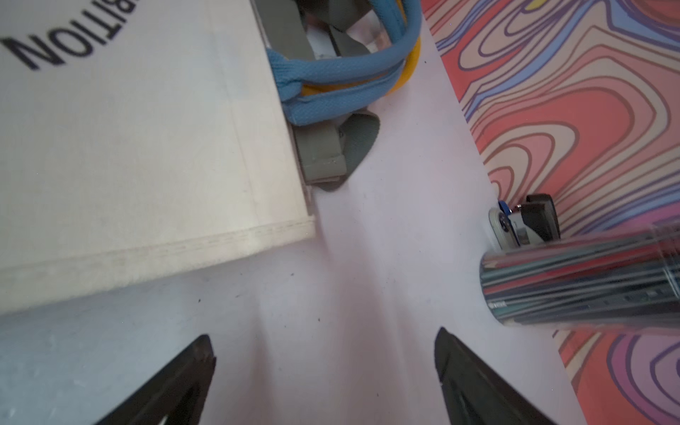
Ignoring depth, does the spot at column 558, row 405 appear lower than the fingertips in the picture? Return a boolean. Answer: True.
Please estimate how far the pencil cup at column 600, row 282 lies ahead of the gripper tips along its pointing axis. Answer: 3.8in.
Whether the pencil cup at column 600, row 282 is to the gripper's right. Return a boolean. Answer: True
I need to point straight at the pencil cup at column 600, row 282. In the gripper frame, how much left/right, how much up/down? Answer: Right by 9.2in; down by 2.1in.
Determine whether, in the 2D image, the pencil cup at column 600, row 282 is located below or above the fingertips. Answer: Above.
